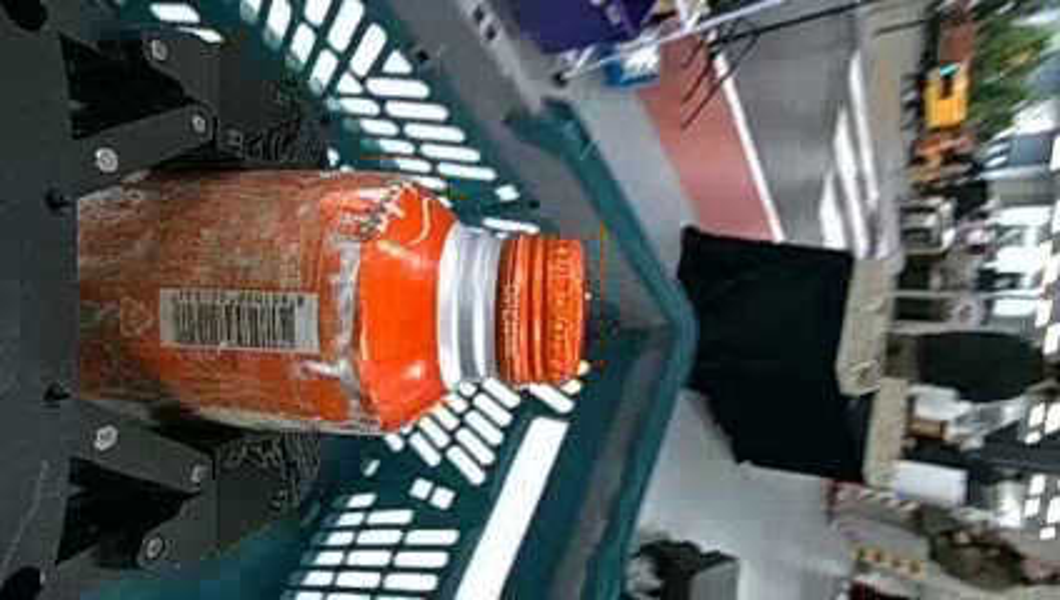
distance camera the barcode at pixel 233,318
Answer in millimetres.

122 millimetres

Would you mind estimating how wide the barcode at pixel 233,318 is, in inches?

0.5 inches

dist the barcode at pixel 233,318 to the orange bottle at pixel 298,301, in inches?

0.7 inches

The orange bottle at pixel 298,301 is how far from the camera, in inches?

4.7 inches

